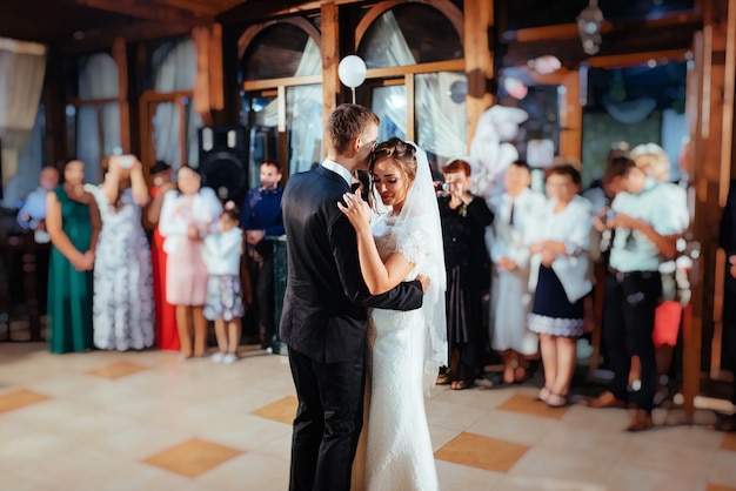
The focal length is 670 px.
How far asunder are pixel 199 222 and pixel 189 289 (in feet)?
1.68

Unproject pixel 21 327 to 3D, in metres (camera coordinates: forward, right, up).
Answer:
(6.54, -3.37, -0.80)

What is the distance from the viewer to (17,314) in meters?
7.15

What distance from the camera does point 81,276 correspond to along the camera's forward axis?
5.43m

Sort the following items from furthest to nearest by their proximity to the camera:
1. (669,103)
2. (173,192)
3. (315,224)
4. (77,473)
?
(173,192), (669,103), (77,473), (315,224)

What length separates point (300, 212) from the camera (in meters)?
2.18

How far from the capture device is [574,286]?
401cm

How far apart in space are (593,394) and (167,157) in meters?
4.71

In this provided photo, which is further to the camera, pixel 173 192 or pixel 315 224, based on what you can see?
pixel 173 192

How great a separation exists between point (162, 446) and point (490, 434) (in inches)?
66.8

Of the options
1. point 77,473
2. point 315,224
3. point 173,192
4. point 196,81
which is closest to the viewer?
point 315,224

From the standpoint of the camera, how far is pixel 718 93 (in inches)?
157

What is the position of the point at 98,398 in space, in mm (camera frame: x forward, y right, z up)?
(4188, -1683, -957)

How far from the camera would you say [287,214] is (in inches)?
88.7

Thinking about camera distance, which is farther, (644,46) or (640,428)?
(644,46)

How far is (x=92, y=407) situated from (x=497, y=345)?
8.44 ft

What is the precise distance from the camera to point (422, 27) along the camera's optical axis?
5.30m

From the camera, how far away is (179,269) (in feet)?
16.6

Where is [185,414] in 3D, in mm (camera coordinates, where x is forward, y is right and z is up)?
(3887, -1058, -976)

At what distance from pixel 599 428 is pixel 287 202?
235cm

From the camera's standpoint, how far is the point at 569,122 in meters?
4.66

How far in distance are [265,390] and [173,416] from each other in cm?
66

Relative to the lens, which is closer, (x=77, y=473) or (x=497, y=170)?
(x=77, y=473)
